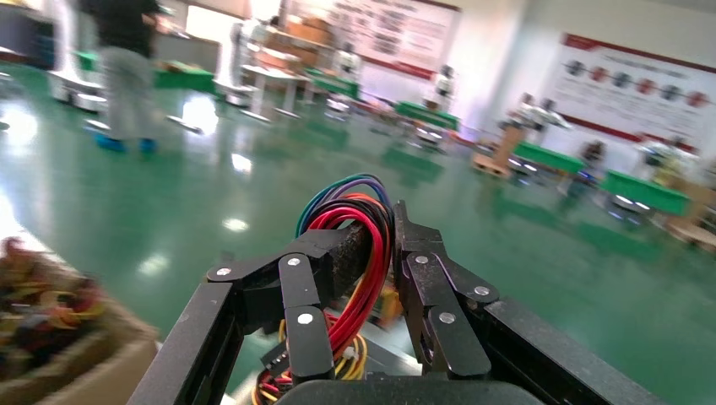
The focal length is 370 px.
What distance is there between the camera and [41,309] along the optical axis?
0.435 m

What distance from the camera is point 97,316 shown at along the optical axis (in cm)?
44.7

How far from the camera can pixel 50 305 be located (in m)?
0.440

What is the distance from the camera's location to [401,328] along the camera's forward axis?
0.481 metres

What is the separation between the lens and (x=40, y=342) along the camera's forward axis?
0.414 meters

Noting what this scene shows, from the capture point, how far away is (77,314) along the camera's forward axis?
17.06 inches

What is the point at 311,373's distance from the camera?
0.073 m

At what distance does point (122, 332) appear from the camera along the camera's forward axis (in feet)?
1.461

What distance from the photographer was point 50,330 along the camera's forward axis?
422 millimetres

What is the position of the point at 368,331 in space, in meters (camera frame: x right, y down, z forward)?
(0.010, 0.157, 0.460)
